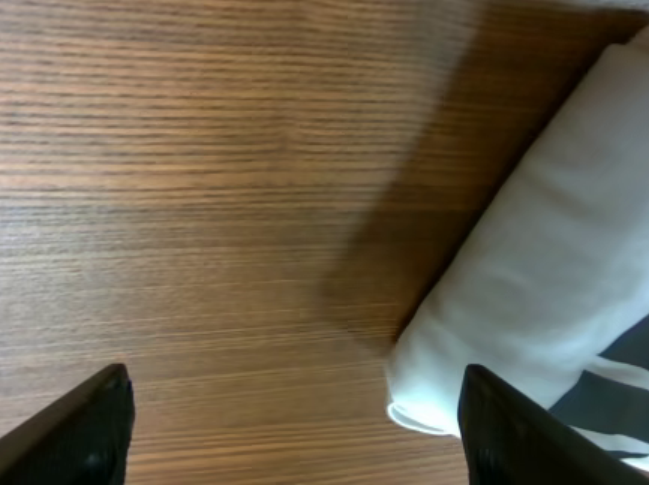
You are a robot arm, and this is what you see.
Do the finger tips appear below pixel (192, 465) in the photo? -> no
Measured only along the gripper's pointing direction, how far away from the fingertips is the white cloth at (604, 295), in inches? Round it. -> 2
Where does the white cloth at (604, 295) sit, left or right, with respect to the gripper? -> right
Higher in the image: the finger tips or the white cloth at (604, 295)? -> the white cloth at (604, 295)
